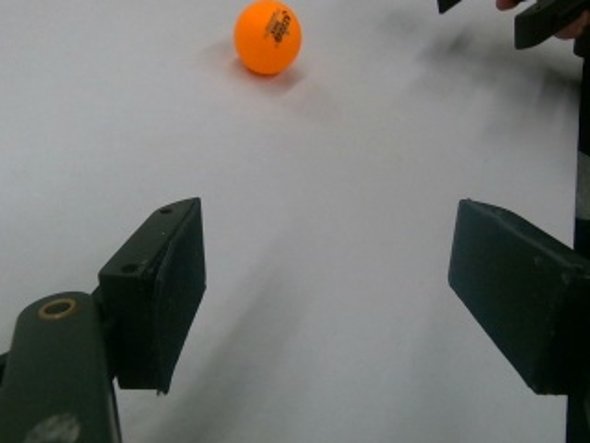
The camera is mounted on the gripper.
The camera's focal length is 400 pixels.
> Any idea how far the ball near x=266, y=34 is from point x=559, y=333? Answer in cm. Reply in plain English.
The segment joining the ball near x=266, y=34 and point x=559, y=333 has a length of 20.0 centimeters.
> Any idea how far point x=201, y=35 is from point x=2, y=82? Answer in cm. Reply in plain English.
The segment joining point x=201, y=35 and point x=2, y=82 has a length of 11.7 centimeters.
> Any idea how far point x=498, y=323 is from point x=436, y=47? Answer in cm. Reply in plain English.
The segment joining point x=498, y=323 and point x=436, y=47 has a length of 30.1 centimeters.
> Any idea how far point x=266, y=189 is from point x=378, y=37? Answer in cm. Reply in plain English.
The segment joining point x=266, y=189 and point x=378, y=37 has a length of 19.5 centimeters.
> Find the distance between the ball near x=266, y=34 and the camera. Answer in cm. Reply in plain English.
Looking through the camera, the ball near x=266, y=34 is about 21.7 centimeters away.
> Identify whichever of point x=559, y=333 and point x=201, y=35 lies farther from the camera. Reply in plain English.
Out of point x=559, y=333 and point x=201, y=35, the one further from the camera is point x=201, y=35.
